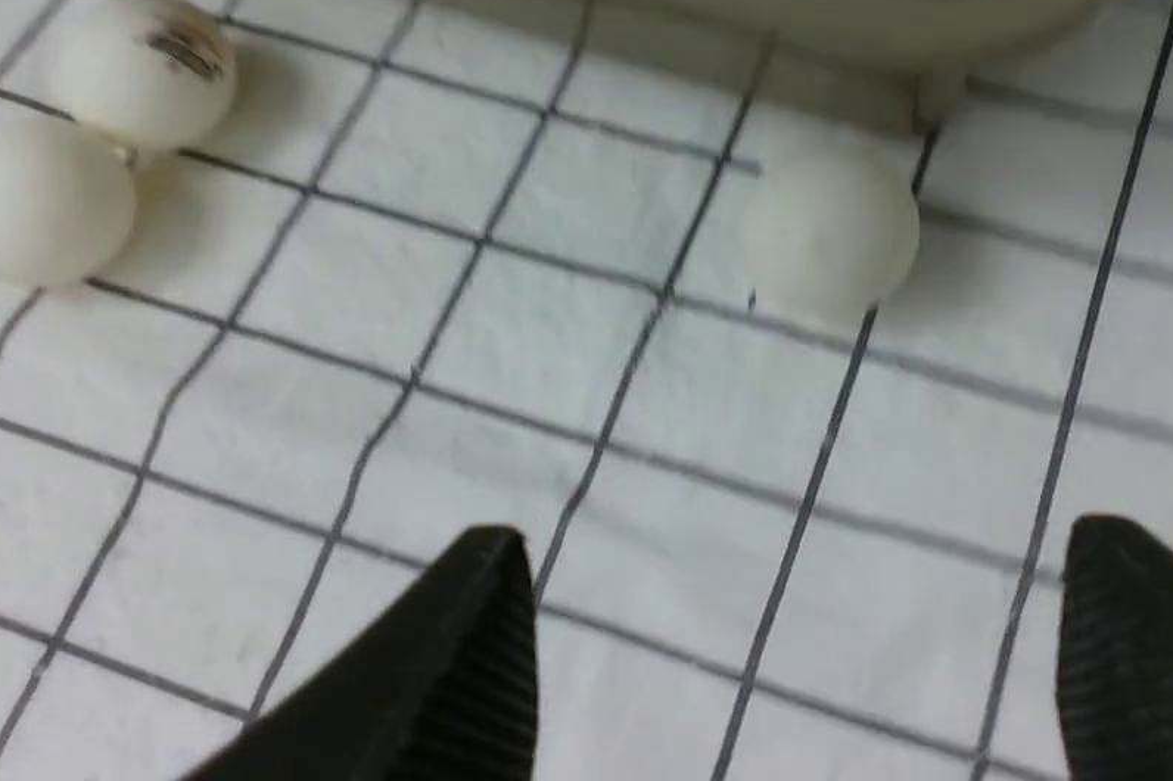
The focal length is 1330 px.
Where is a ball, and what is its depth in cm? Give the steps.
Location: (43, 193)
Edges: (28, 286), (51, 120)
Apparent size = sqrt((51 - 28)**2 + (286 - 120)**2) = 168 px
Real size ~ 3.8 cm
Distance = focal length * real size / apparent size = 1330 * 3.8 / 168 = 30.1 cm
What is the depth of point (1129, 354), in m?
0.287
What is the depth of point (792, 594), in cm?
26.9
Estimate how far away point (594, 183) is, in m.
0.318
